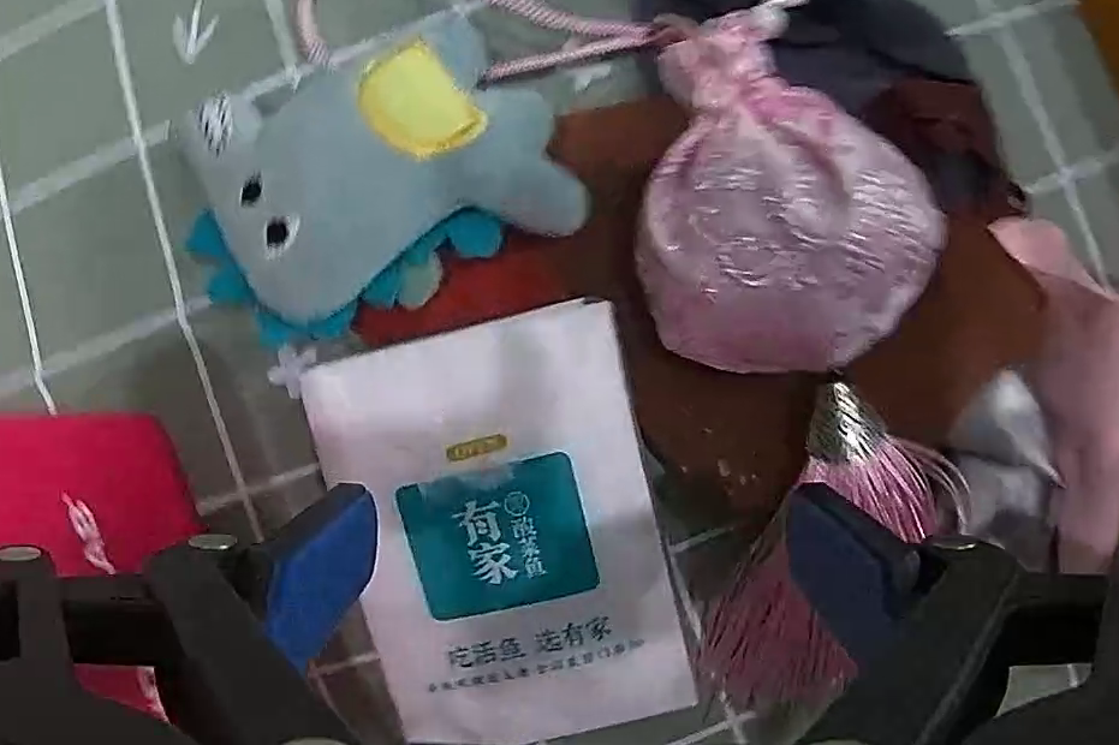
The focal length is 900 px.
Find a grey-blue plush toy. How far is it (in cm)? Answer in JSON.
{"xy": [386, 160], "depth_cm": 18.5}
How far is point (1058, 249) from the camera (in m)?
0.194
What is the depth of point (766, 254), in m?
0.170
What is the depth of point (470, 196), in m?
0.188
